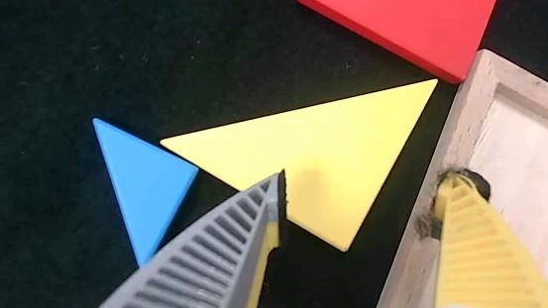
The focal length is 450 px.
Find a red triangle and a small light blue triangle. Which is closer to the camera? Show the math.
Red triangle: at (421, 1), depth ≈ 15.9 cm
Small light blue triangle: at (146, 183), depth ≈ 13.3 cm
Compare the depths: 13.3 < 15.9
Answer: small light blue triangle
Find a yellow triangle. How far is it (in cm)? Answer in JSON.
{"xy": [317, 157], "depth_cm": 14.5}
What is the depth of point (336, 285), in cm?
14.9
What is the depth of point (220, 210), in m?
0.108
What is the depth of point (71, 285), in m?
0.132
